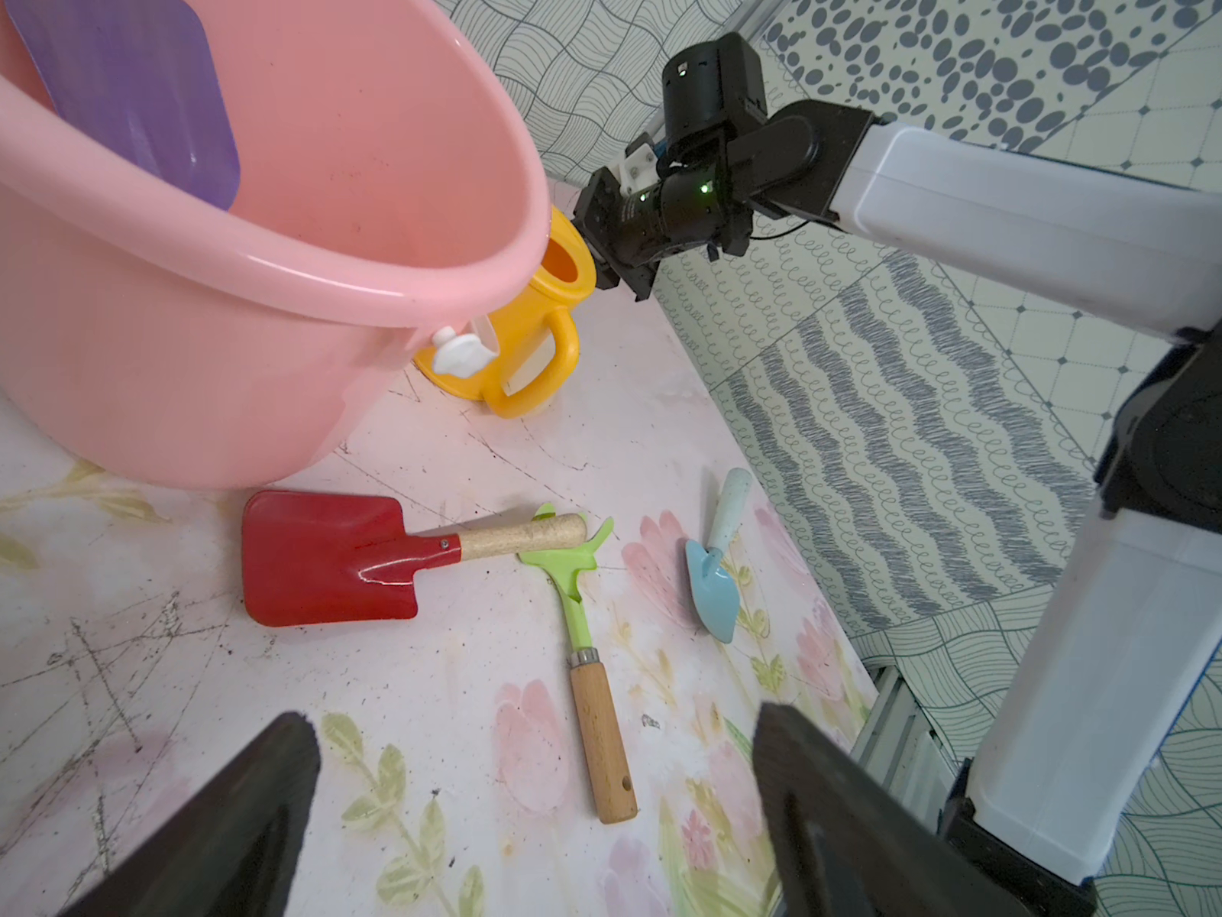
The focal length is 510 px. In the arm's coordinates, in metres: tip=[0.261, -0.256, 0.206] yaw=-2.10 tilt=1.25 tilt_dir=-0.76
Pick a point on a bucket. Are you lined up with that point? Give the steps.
Bucket: pixel (196, 338)
Spot straight below the gripper: (283, 836)
Offset right in the picture ≈ -0.087 m
Offset up in the picture ≈ 0.096 m
Picture right, in the arm's axes = (cos(yaw), sin(yaw)) = (cos(-2.10), sin(-2.10)) = (-0.505, -0.863)
Picture up, in the arm's axes = (-sin(yaw), cos(yaw)) = (0.863, -0.505)
Move = offset right * picture right + offset up * picture up = -0.087 * (-0.505, -0.863) + 0.096 * (0.863, -0.505) = (0.127, 0.027) m
New position = tip + move = (0.261, -0.256) + (0.127, 0.027) = (0.388, -0.229) m
Length of the move = sqrt(0.127^2 + 0.027^2) = 0.130 m
Lined up (within 0.02 m)? 0.130 >= 0.02, so no
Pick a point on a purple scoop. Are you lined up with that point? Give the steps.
Purple scoop: pixel (125, 65)
Spot straight below the gripper: (283, 836)
Offset right in the picture ≈ -0.162 m
Offset up in the picture ≈ 0.227 m
Picture right, in the arm's axes = (cos(yaw), sin(yaw)) = (cos(-2.10), sin(-2.10)) = (-0.505, -0.863)
Picture up, in the arm's axes = (-sin(yaw), cos(yaw)) = (0.863, -0.505)
Move = offset right * picture right + offset up * picture up = -0.162 * (-0.505, -0.863) + 0.227 * (0.863, -0.505) = (0.278, 0.025) m
New position = tip + move = (0.261, -0.256) + (0.278, 0.025) = (0.539, -0.231) m
Length of the move = sqrt(0.278^2 + 0.025^2) = 0.279 m
Lined up (within 0.02 m)? 0.279 >= 0.02, so no
